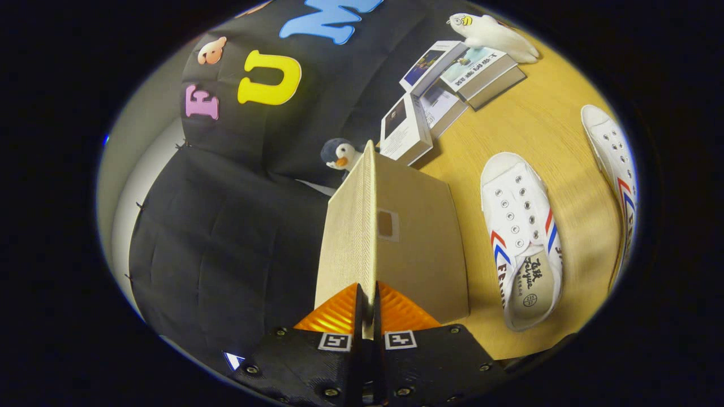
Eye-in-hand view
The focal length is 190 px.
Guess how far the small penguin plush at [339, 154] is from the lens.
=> 20.2 in
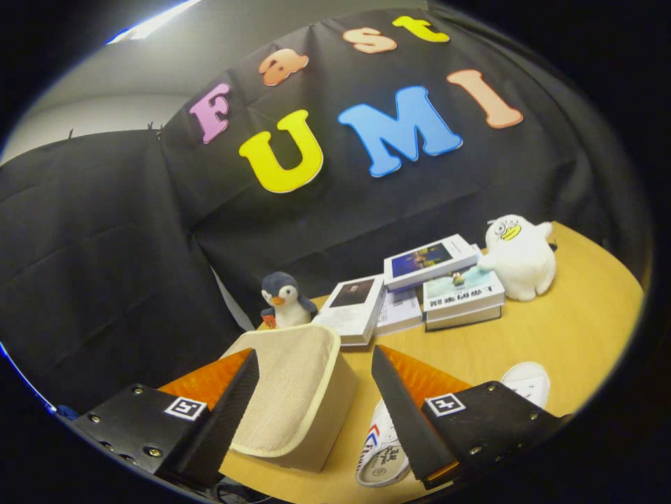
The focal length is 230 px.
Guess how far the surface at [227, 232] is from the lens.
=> 41.1 in
